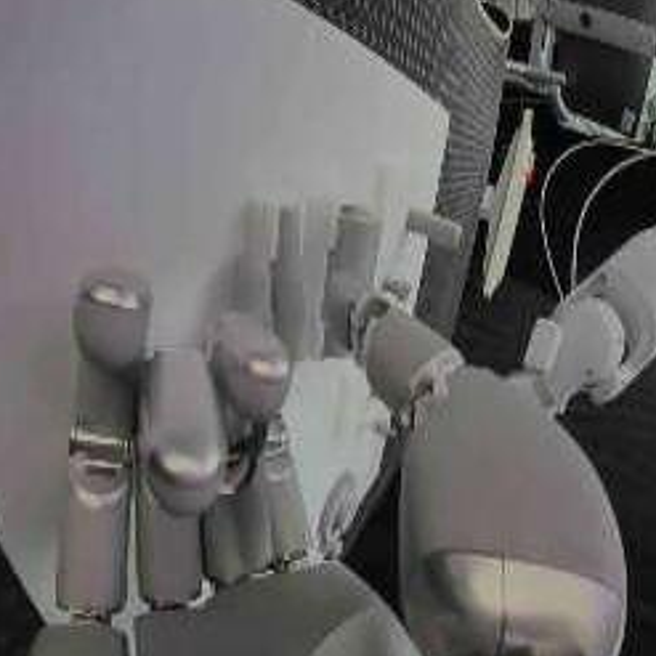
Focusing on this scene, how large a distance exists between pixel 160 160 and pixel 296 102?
0.07m

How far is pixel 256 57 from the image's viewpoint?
0.11 metres

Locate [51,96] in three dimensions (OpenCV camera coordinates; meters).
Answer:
(-0.065, -0.045, 0.063)

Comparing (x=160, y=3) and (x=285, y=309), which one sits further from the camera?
(x=285, y=309)

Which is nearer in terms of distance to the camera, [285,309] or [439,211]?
[285,309]

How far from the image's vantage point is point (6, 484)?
7.3 centimetres

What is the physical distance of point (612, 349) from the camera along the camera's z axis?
31.6 cm

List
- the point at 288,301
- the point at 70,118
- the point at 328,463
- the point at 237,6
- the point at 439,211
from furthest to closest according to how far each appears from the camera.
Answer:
the point at 439,211, the point at 328,463, the point at 288,301, the point at 237,6, the point at 70,118

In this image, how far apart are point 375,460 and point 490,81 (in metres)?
0.47

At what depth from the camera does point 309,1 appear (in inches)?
5.01

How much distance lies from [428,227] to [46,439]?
0.25 metres

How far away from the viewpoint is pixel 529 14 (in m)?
1.30

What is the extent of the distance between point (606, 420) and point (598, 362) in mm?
1419

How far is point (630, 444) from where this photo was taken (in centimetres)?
118.9

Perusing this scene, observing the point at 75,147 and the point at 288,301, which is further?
the point at 288,301

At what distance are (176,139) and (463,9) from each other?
340 mm

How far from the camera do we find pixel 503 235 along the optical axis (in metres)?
1.25

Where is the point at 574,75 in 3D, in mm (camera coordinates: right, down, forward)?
(797, -664, 899)

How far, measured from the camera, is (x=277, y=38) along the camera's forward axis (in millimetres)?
118

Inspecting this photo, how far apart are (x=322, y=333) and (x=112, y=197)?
108 millimetres

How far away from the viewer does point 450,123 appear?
0.34 m

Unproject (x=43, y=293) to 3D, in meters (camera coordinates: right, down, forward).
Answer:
(-0.074, -0.008, 0.075)

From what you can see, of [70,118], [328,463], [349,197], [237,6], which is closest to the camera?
[70,118]
